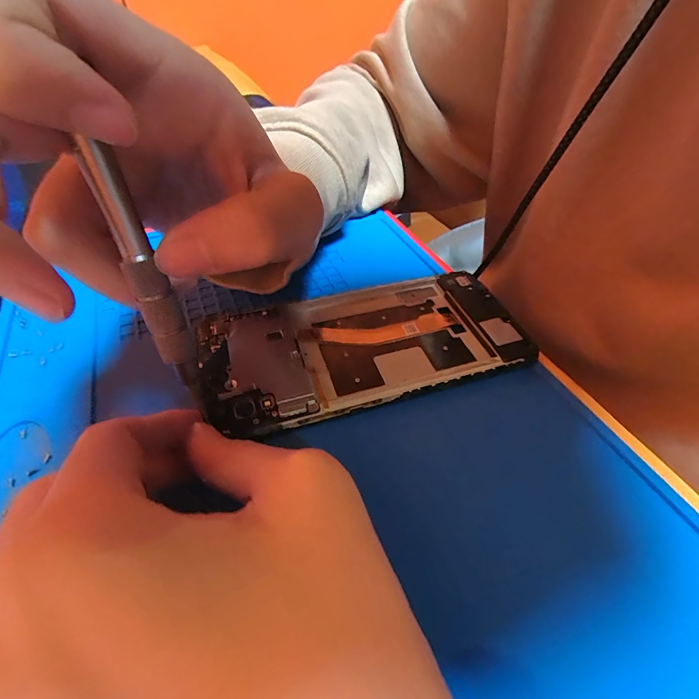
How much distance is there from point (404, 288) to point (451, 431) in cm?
8.2

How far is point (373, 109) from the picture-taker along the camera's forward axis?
28.3 centimetres

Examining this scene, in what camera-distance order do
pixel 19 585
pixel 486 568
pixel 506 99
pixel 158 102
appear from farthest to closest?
pixel 506 99 → pixel 486 568 → pixel 158 102 → pixel 19 585

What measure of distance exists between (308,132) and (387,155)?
0.379ft

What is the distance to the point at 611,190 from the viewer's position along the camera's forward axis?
209mm

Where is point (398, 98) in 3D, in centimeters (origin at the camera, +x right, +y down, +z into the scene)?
(3.7, -19.0, 27.8)

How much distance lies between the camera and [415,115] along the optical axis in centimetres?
28.0

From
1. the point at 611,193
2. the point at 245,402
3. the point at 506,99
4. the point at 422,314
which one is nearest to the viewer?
the point at 245,402

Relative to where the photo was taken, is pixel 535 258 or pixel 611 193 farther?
pixel 535 258

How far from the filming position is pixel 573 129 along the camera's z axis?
190mm

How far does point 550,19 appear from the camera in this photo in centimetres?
20.3

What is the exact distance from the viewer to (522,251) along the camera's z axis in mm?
283

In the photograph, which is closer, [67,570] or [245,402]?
[67,570]

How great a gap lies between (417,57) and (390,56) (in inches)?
1.00

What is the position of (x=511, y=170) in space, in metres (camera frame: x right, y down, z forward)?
(0.125, -0.138, 0.282)

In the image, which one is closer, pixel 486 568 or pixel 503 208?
pixel 486 568

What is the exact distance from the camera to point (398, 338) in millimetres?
176

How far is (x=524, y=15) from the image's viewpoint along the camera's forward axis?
0.21m

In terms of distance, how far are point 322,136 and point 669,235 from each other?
18.5cm

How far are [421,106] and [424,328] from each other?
7.69 inches

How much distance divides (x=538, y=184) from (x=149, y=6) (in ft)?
0.84

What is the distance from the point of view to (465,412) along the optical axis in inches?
6.34

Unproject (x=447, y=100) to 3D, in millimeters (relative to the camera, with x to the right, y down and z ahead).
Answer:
(72, -183, 270)
